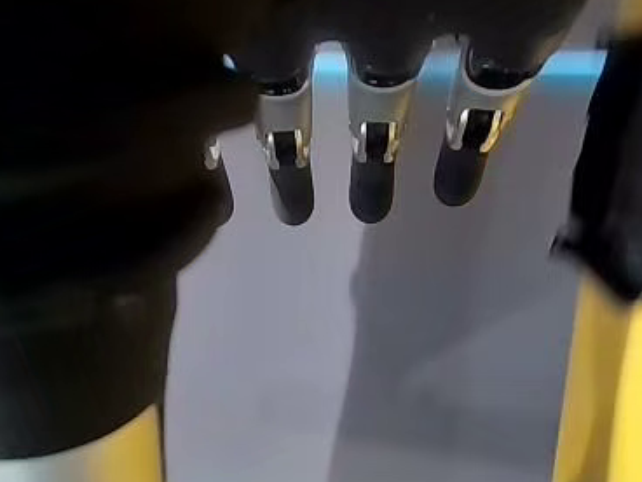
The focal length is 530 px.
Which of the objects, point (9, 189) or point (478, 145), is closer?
point (9, 189)

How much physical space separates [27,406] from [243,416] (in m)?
0.875

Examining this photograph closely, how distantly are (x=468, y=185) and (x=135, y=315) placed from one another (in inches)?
4.66

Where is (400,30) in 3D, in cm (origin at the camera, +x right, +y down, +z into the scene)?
(1.0, -2.7, 7.3)

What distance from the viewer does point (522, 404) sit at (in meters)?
0.743

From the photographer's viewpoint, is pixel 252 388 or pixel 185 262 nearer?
pixel 185 262

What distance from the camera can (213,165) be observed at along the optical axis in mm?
72

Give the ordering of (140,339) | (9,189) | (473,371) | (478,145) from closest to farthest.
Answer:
(9,189), (140,339), (478,145), (473,371)

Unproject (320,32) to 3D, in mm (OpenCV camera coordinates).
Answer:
(0, -27, 73)

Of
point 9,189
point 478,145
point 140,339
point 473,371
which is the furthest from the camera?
point 473,371

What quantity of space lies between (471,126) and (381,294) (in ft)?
2.284

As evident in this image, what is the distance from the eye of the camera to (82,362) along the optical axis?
0.241ft

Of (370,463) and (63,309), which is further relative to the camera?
(370,463)

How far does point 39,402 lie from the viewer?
2.93 inches

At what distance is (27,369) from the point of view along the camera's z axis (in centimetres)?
7.1

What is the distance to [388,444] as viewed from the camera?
2.629ft

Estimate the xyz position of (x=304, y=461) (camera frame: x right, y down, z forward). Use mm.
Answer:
(-29, 369, 849)

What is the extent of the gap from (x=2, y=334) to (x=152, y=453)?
1.42 inches

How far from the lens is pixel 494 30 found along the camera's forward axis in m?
0.080

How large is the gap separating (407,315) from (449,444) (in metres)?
0.206

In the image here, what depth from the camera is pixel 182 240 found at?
70 millimetres

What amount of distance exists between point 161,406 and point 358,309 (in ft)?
2.498

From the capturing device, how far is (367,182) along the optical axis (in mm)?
169
